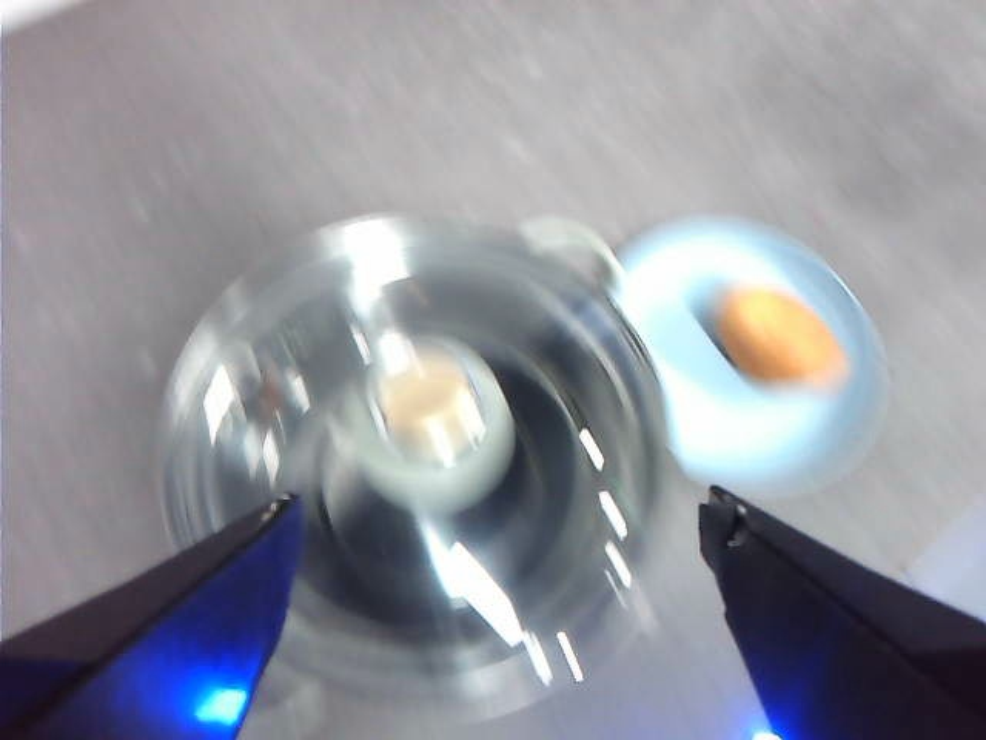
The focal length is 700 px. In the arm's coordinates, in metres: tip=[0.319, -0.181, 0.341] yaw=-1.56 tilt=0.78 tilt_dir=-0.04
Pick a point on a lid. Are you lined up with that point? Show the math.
Lid: at (415, 461)
Spot straight below the gripper: (485, 635)
Error right in the image ~ -0.032 m
Error up in the image ~ 0.057 m
Image right, in the arm's axes = (cos(yaw), sin(yaw)) = (cos(-1.56), sin(-1.56)) = (0.011, -1.000)
Image up, in the arm's axes = (-sin(yaw), cos(yaw)) = (1.000, 0.011)
Move = error right * image right + error up * image up = -0.032 * (0.011, -1.000) + 0.057 * (1.000, 0.011) = (0.057, 0.033) m
New position = tip + move = (0.319, -0.181) + (0.057, 0.033) = (0.376, -0.148) m
Length of the move = sqrt(0.057**2 + 0.033**2) = 0.066 m
Lined up (within 0.02 m)? 0.066 >= 0.02, so no
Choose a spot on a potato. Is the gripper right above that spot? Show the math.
Potato: at (783, 333)
Spot straight below the gripper: (485, 635)
Error right in the image ~ 0.196 m
Error up in the image ~ 0.182 m
Image right, in the arm's axes = (cos(yaw), sin(yaw)) = (cos(-1.56), sin(-1.56)) = (0.011, -1.000)
Image up, in the arm's axes = (-sin(yaw), cos(yaw)) = (1.000, 0.011)
Move = error right * image right + error up * image up = 0.196 * (0.011, -1.000) + 0.182 * (1.000, 0.011) = (0.184, -0.194) m
New position = tip + move = (0.319, -0.181) + (0.184, -0.194) = (0.503, -0.375) m
Length of the move = sqrt(0.184**2 + (-0.194)**2) = 0.267 m
Lined up (within 0.02 m)? 0.267 >= 0.02, so no
